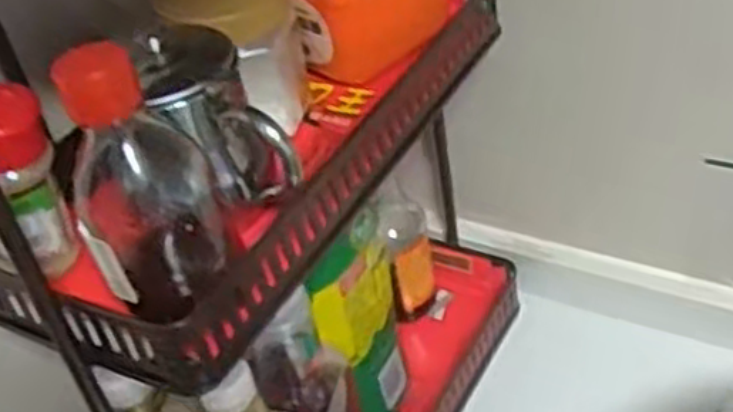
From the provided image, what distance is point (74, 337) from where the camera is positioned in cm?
48.1

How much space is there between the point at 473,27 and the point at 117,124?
27.6 cm

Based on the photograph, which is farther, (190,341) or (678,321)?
(678,321)

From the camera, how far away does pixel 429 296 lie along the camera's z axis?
85.2 cm

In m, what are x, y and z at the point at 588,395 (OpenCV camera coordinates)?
(0.174, 0.149, 0.763)

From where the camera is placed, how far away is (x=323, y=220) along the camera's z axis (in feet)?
1.746

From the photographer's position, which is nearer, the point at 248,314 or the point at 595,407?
the point at 248,314

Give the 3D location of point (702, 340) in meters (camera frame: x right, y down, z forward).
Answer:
(0.262, 0.105, 0.750)

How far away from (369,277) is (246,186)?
0.197 m

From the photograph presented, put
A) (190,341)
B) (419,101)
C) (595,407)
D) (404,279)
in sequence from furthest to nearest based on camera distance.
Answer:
(404,279)
(595,407)
(419,101)
(190,341)

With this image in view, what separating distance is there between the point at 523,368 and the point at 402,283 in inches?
4.90

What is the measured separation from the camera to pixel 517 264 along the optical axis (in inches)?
33.03

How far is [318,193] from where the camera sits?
52.8 centimetres

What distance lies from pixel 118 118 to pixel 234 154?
0.324 ft

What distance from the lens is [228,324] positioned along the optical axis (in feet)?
1.570

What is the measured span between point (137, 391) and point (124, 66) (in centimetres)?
22.9

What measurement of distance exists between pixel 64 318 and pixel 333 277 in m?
0.228

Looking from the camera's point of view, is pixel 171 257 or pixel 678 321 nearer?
pixel 171 257

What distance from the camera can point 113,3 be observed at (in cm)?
62.3

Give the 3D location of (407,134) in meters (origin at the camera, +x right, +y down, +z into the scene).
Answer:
(0.025, -0.043, 0.588)

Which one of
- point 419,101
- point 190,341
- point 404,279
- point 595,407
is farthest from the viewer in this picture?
point 404,279

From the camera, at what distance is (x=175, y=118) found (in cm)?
49.0

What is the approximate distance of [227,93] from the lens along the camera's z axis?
1.620 feet
